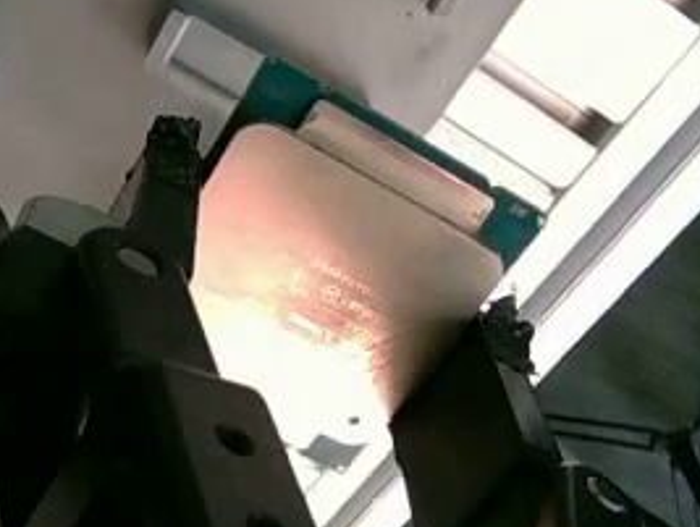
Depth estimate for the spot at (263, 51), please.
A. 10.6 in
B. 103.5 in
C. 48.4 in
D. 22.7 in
A
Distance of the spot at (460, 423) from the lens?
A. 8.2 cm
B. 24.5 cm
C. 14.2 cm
C
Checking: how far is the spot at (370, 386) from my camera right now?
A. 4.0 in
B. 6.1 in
B
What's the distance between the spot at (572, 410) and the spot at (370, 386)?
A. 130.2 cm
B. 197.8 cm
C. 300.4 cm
A
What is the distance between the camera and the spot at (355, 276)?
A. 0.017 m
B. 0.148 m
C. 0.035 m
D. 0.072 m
B
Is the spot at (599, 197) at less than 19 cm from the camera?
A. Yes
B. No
B
